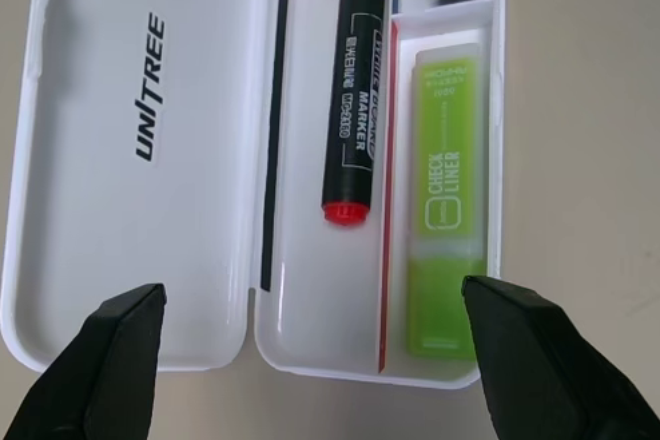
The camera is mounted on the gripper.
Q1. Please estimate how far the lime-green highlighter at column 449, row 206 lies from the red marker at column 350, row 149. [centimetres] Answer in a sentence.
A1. distance from the lime-green highlighter at column 449, row 206 to the red marker at column 350, row 149 is roughly 4.1 centimetres

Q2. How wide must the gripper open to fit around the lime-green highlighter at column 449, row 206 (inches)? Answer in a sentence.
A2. From the image, the width of the lime-green highlighter at column 449, row 206 is estimated at 0.9 inches.

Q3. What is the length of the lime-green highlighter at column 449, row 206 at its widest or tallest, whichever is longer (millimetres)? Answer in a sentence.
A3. Lengthwise, the lime-green highlighter at column 449, row 206 comes in at around 113 millimetres.

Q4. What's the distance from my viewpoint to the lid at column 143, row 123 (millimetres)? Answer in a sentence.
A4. From the lens, the lid at column 143, row 123 is about 184 millimetres away.

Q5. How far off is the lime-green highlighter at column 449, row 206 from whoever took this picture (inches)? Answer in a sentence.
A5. The camera sees the lime-green highlighter at column 449, row 206 at a depth of 7.2 inches.

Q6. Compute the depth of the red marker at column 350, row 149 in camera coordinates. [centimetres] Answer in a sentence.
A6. The red marker at column 350, row 149 has a depth from the camera of 19.4 centimetres.

